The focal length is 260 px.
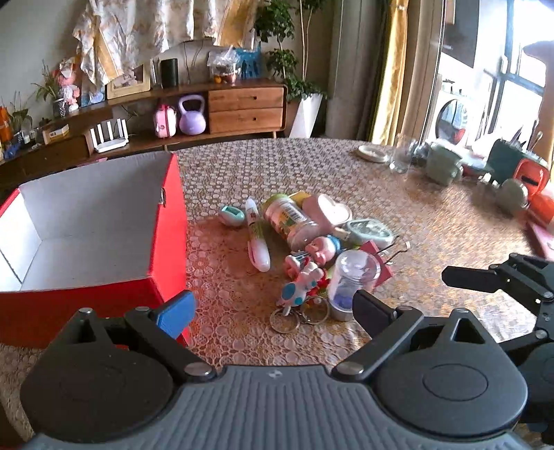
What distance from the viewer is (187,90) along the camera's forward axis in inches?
54.38

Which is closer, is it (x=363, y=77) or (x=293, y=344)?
(x=293, y=344)

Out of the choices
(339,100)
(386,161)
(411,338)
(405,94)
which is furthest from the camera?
(339,100)

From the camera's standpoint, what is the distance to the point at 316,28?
142.2 centimetres

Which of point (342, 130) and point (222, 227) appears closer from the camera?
point (222, 227)

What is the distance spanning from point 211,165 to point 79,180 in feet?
0.89

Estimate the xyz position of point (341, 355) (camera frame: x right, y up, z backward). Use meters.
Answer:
(0.063, -0.118, -0.218)

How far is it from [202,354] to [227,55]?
172.3 centimetres

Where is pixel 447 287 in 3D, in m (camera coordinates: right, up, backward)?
(0.229, -0.076, -0.280)

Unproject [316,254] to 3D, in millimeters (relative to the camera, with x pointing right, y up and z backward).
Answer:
(47, -27, -283)

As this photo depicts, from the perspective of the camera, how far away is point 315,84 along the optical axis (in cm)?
160.0

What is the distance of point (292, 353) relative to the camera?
22.0 centimetres

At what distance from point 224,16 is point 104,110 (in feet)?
3.31

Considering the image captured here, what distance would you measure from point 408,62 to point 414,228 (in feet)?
5.32

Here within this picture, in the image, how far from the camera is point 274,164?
51.7 cm

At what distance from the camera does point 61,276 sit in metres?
0.26

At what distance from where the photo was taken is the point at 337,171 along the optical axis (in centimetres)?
50.7

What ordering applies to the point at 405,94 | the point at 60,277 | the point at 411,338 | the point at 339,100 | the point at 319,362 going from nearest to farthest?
the point at 411,338
the point at 319,362
the point at 60,277
the point at 405,94
the point at 339,100

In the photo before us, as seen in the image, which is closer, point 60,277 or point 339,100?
point 60,277

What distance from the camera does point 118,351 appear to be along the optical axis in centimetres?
6.1

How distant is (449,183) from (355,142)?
0.915 ft

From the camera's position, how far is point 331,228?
32.2 centimetres

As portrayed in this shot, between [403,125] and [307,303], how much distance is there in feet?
5.94
